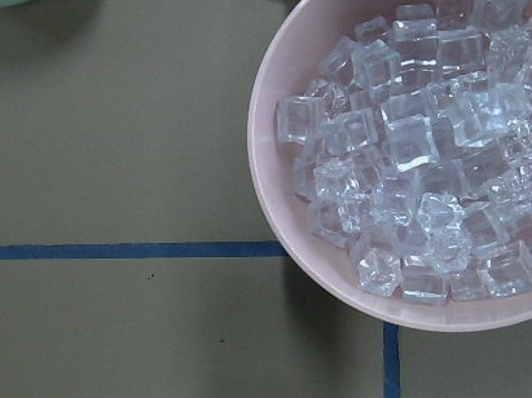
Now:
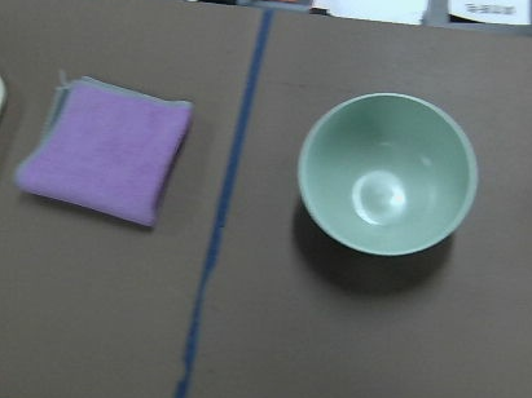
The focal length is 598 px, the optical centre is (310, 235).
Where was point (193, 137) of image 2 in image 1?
out of view
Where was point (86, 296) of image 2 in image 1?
out of view
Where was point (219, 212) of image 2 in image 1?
out of view
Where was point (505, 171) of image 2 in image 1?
out of view
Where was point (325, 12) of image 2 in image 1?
out of view
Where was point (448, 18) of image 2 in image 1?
out of view
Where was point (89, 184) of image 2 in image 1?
out of view
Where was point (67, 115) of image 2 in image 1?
out of view
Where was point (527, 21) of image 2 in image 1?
out of view
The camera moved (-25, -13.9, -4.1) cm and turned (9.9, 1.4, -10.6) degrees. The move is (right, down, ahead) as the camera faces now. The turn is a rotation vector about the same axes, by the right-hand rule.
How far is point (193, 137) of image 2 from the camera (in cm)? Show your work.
Match in image 1: out of view, so can't triangulate
Estimated depth ≈ 54.2 cm
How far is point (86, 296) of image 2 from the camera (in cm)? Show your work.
Match in image 1: out of view, so can't triangulate
Estimated depth ≈ 50.5 cm
